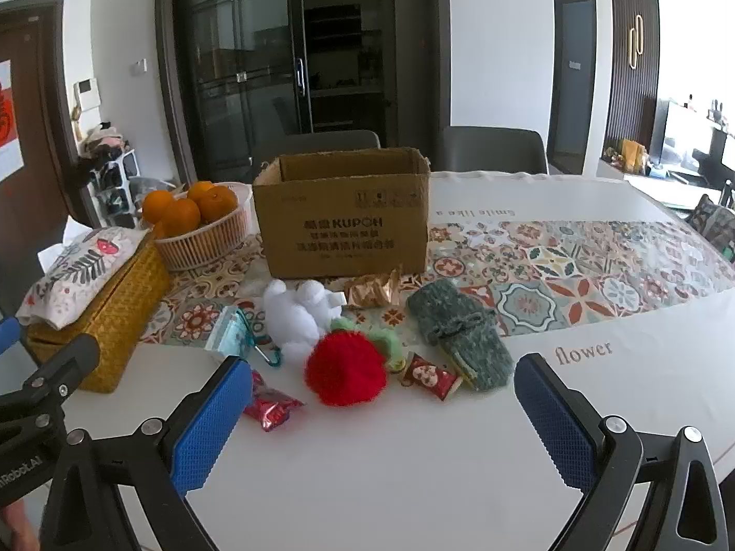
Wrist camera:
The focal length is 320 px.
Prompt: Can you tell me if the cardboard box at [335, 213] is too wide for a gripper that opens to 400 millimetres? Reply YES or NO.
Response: NO

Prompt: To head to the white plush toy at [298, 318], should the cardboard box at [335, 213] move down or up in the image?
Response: Down

